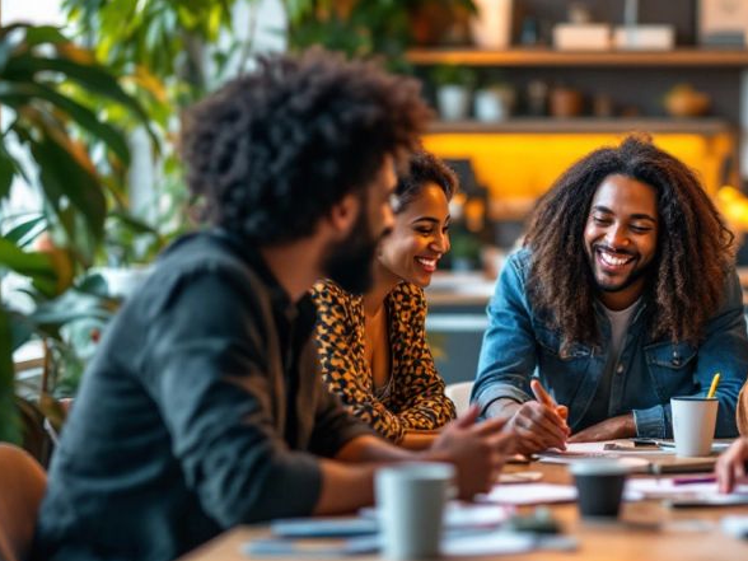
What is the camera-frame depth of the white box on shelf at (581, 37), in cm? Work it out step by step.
Edge pixels: (552, 37), (611, 37)
Physical size parallel to the image plane ~ 27.7 cm
Size in the image = 611 - 552 = 59 px
Focal length ~ 1520 px
Depth = focal length * physical size / size in the image = 1520 * 27.7 / 59 = 713.6 cm
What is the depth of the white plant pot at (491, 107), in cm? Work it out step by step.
Edge pixels: (473, 104), (513, 104)
Physical size parallel to the image plane ~ 18.5 cm
Size in the image = 513 - 473 = 40 px
Depth = focal length * physical size / size in the image = 1520 * 18.5 / 40 = 703.0 cm
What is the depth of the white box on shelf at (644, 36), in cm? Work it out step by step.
Edge pixels: (613, 36), (675, 37)
Physical size parallel to the image plane ~ 29.0 cm
Size in the image = sqrt((675 - 613)**2 + (37 - 36)**2) = 62 px
Depth = focal length * physical size / size in the image = 1520 * 29.0 / 62 = 711.0 cm
